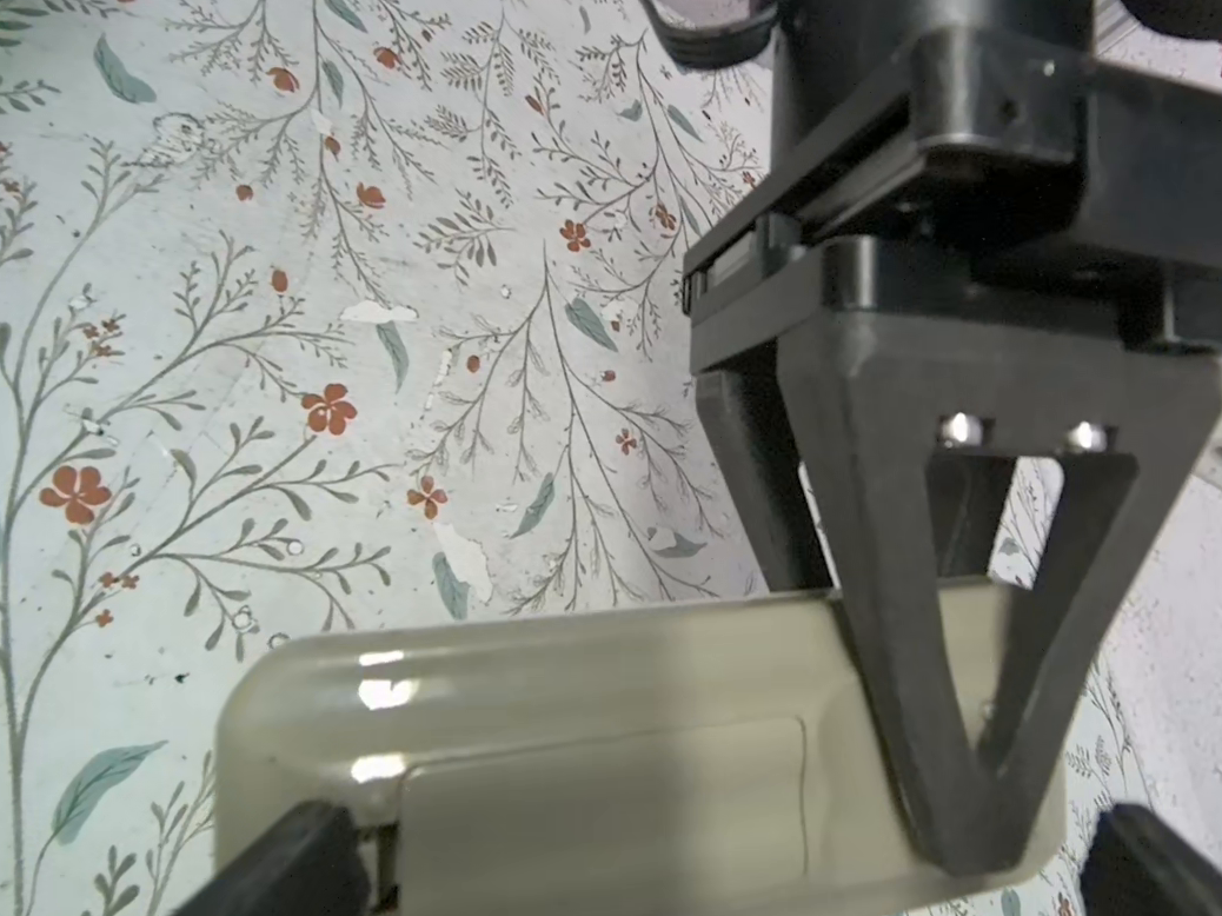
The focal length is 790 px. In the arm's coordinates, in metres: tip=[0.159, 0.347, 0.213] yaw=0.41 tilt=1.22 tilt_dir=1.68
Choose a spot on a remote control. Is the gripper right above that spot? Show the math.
Remote control: pixel (582, 690)
Spot straight below the gripper: (622, 871)
Gap right in the picture ≈ -0.011 m
Gap up in the picture ≈ 0.019 m
Picture right, in the arm's axes = (cos(yaw), sin(yaw)) = (cos(0.41), sin(0.41)) = (0.917, 0.399)
Picture up, in the arm's axes = (-sin(yaw), cos(yaw)) = (-0.399, 0.917)
Move = gap right × picture right + gap up × picture up = -0.011 × (0.917, 0.399) + 0.019 × (-0.399, 0.917) = (-0.018, 0.013) m
Target = tip + move = (0.159, 0.347) + (-0.018, 0.013) = (0.141, 0.360) m
Distance to move = √((-0.018)² + 0.013²) = 0.022 m
Lined up (within 0.02 m)? 0.022 ≥ 0.02, so no
